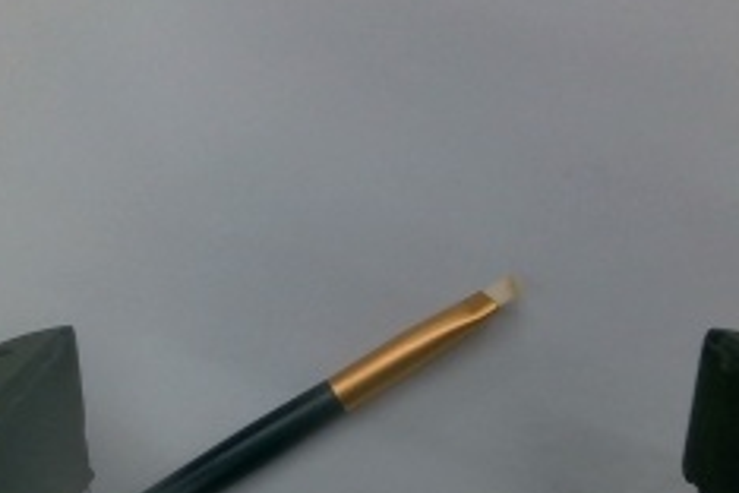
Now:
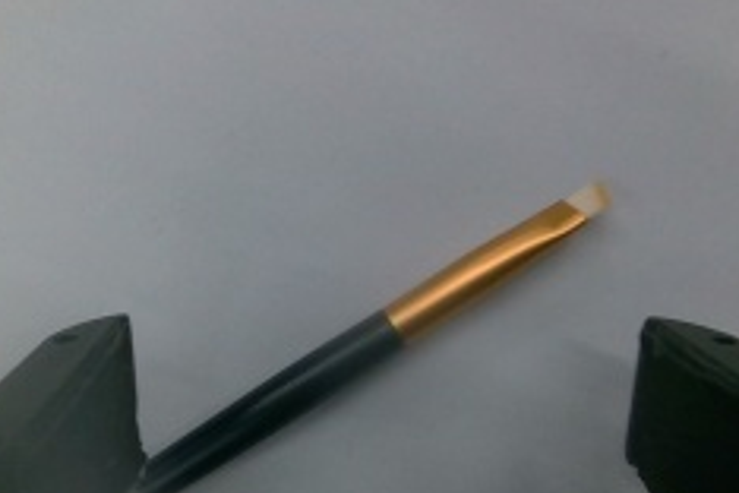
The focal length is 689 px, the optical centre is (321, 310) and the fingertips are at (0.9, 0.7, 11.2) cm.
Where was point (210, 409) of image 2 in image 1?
[160, 473]
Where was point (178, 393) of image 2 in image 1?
[130, 461]
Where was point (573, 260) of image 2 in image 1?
[491, 342]
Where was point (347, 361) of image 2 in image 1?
[293, 425]
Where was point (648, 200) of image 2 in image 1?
[556, 292]
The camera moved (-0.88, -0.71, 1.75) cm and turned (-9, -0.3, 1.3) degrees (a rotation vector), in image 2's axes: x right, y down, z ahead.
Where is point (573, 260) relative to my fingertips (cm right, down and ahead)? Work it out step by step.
Match in image 1: (491, 342)
Lens distortion: small
Without the rotation = (491, 342) rotated by (9, 0.3, -1.3) degrees = (495, 229)
Disparity in x = 495 − 573 = -78 px
Pixels from centre = 495 − 321 = 174 px
Depth = (focal length × move right − pixels from centre × move ahead) / disparity = (689 × (-0.88) − 174 × 1.75) / (-78) = (-606.32 − 304.5) / (-78) = -910.82 / (-78) = 11.7 cm
Right of the camera = (x − centre x) × depth / focal length = (573 − 321) × 11.7 / 689 = 4.3 cm
Down from the camera = (y − centre y) × depth / focal length = (260 − 310) × 11.7 / 689 = -0.8 cm
Offset = (right, down, depth) − fingertips = (4.3, -0.8, 11.7) − (0.9, 0.7, 11.2) = (3.4, -1.5, 0.5) cm
Between the fingers? maybe
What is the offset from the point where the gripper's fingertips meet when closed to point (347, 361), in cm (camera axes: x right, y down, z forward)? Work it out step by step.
Match in image 1: (293, 425)
Lens distortion: small
Without the rotation = (293, 425) rotated by (9, 0.3, -1.3) degrees = (298, 316)
Disparity in x = 298 − 347 = -49 px
Pixels from centre = 298 − 321 = -23 px
Depth = (focal length × move right − pixels from centre × move ahead) / disparity = (689 × (-0.88) − (-23) × 1.75) / (-49) = (-606.32 − (-40.25)) / (-49) = -566.07 / (-49) = 11.6 cm
Right of the camera = (x − centre x) × depth / focal length = (347 − 321) × 11.6 / 689 = 0.4 cm
Down from the camera = (y − centre y) × depth / focal length = (361 − 310) × 11.6 / 689 = 0.9 cm
Offset = (right, down, depth) − fingertips = (0.4, 0.9, 11.6) − (0.9, 0.7, 11.2) = (-0.5, 0.2, 0.4) cm
Between the fingers? yes
